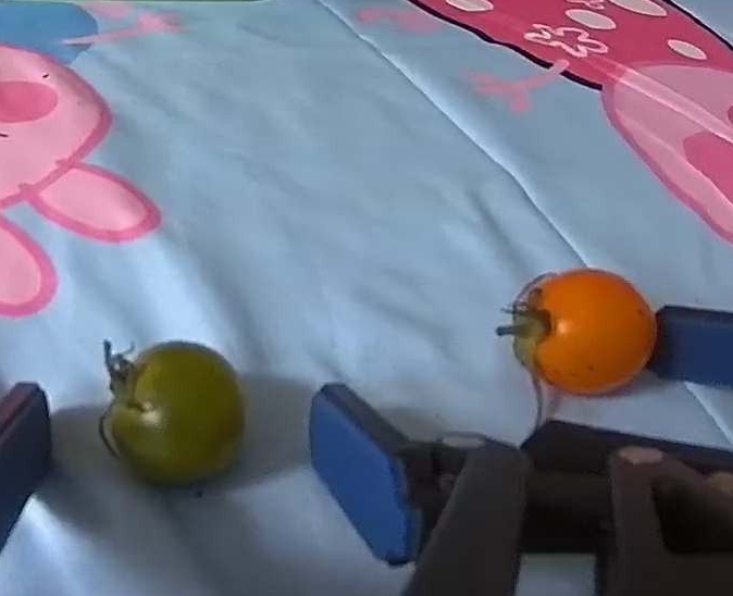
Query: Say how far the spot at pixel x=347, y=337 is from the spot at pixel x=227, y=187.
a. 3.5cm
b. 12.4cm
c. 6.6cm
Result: c
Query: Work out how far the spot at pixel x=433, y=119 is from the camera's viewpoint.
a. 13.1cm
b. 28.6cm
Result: b
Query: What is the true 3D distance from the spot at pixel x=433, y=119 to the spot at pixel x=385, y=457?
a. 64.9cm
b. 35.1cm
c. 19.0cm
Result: c
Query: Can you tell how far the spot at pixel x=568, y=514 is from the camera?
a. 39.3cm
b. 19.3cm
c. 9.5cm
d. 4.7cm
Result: c
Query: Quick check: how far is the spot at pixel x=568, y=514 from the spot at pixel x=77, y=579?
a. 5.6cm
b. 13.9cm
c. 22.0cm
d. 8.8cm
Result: d
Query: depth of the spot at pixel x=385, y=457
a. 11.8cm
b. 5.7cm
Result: a
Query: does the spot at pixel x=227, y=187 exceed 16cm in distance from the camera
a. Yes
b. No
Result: a
